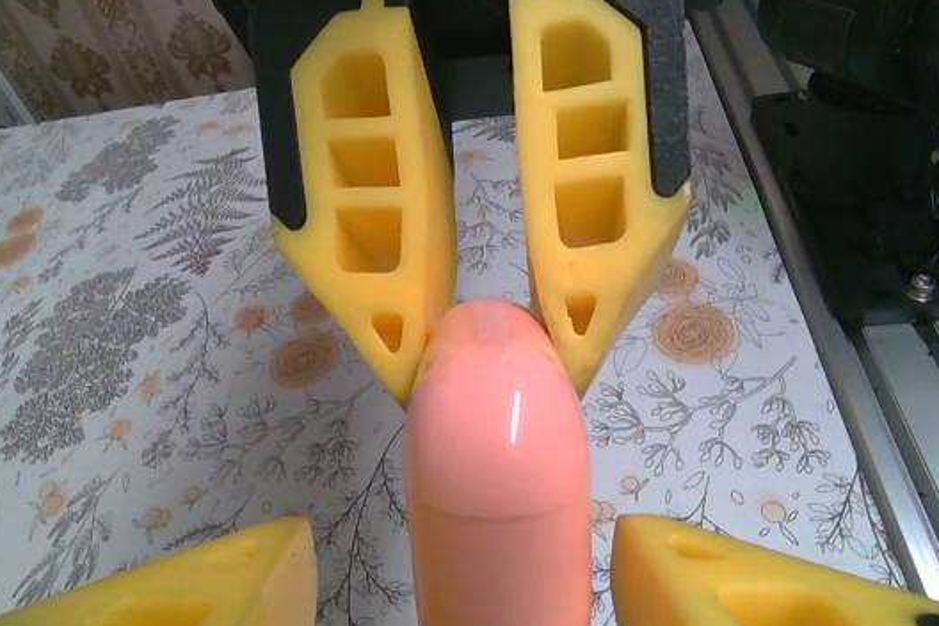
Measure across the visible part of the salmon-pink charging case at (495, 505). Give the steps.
Physical size ≈ 2.2 cm
Edge pixels: (410, 507), (589, 503)
Apparent size = √((589 − 410)² + (507 − 503)²) = 179 px
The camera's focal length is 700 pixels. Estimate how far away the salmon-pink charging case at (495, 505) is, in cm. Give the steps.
Distance = focal length × physical size / apparent size = 700 × 2.2 / 179 = 8.6 cm
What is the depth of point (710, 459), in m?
0.288
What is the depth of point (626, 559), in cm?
8.2
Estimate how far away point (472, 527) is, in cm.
8.1
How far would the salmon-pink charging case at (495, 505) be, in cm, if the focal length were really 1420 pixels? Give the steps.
Distance = focal length × physical size / apparent size = 1420 × 2.2 / 179 = 17.5 cm
